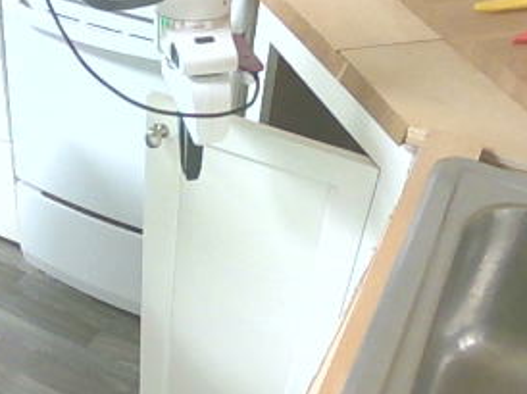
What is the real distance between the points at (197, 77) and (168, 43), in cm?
5.7
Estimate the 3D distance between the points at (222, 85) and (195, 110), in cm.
3.9
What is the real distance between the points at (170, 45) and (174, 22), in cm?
2.5
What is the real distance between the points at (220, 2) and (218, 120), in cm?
12.7
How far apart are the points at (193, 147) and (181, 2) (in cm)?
19.1
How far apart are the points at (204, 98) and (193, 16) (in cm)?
9.1
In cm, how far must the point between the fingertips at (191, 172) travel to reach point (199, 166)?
2.0
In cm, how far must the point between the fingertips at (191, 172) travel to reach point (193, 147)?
4.9
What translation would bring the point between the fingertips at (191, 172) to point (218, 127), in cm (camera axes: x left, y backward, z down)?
-2.4, 14.3, -4.7
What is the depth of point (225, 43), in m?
0.810
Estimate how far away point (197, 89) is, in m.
0.802
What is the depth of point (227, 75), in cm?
80.9
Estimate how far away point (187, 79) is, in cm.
80.5
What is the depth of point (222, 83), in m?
0.806
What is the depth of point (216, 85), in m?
0.805
